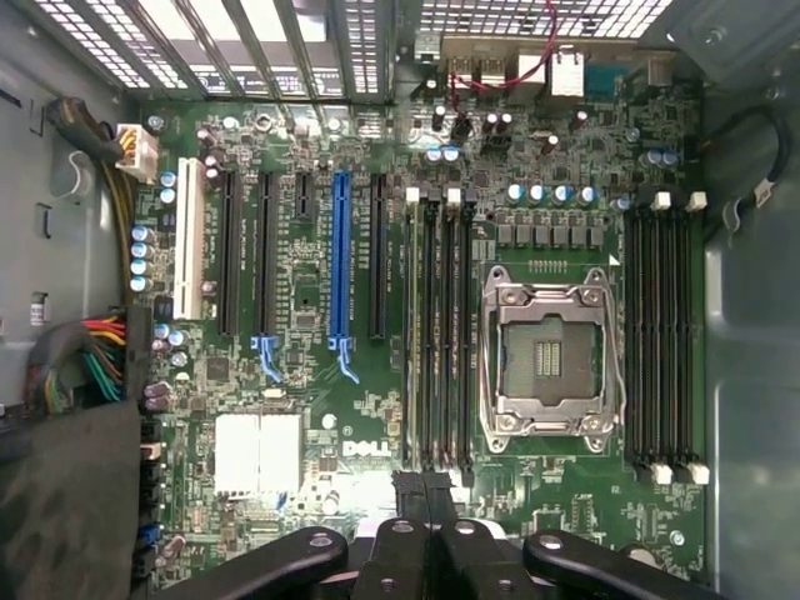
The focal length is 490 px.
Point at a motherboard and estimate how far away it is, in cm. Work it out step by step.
Pixel: (420, 284)
Edges: (155, 333), (701, 324)
Apparent size = √((701 - 155)² + (333 - 324)²) = 546 px
Physical size ≈ 30.6 cm
Depth = focal length · physical size / apparent size = 490 · 30.6 / 546 = 27.5 cm
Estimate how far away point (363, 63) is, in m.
0.237
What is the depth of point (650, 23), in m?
0.235
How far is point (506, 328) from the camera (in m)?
0.274
